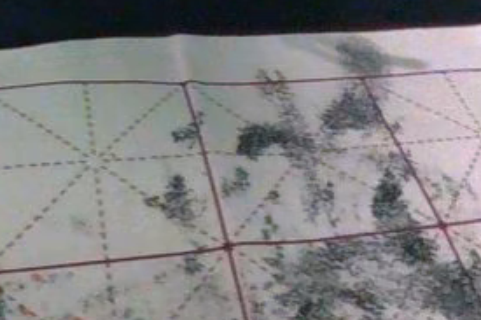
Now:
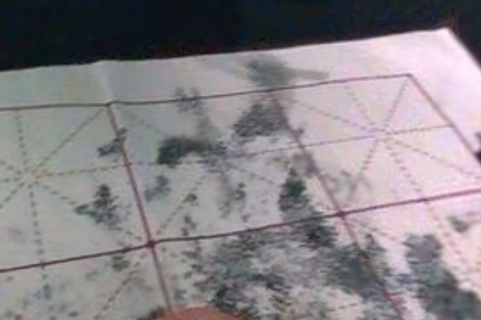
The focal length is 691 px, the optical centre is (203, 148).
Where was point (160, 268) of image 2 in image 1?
[236, 275]
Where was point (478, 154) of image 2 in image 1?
out of view
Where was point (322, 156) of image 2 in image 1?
[421, 157]
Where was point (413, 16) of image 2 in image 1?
out of view
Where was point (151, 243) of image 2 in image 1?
[228, 246]
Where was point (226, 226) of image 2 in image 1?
[312, 231]
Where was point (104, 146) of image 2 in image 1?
[178, 130]
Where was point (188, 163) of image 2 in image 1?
[270, 155]
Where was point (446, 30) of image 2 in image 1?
out of view
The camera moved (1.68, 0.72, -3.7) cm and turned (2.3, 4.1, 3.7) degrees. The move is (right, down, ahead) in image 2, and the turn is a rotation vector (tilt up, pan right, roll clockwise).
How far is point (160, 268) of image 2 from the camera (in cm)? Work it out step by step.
In image 1: (236, 275)
Lens distortion: small
Corrected for the turn = (236, 275) rotated by (-2.3, -4.1, -3.7) degrees = (196, 303)
Disparity in x = 196 − 160 = 36 px
Pixels from centre = 196 − 203 = -7 px
Depth = (focal length × move right − pixels from centre × move ahead) / disparity = (691 × 1.68 − (-7) × (-3.7)) / 36 = (1160.88 − 25.9) / 36 = 1134.98 / 36 = 31.5 cm
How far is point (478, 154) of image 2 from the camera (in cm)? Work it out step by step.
In image 1: out of view, so can't triangulate
Estimated depth ≈ 38.9 cm
